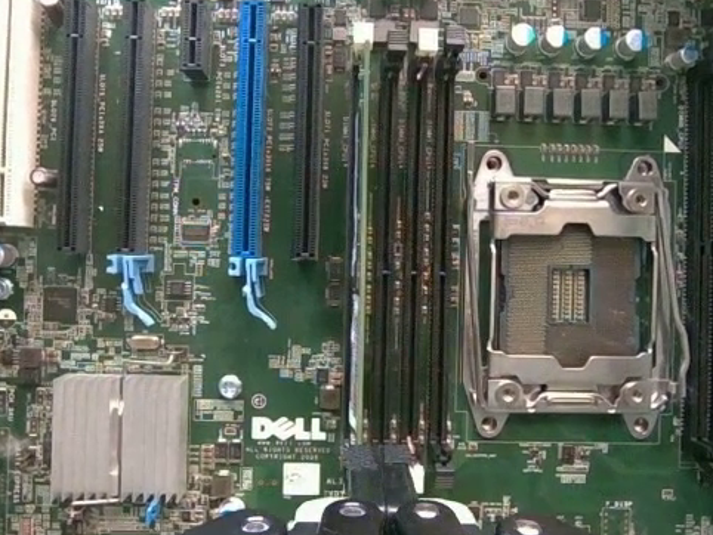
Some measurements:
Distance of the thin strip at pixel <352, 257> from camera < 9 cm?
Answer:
no
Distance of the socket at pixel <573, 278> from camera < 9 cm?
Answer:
no
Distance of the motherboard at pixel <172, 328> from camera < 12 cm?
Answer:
no
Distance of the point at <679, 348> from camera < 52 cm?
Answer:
yes
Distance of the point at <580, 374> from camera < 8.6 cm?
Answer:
no
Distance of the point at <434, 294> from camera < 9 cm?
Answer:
no
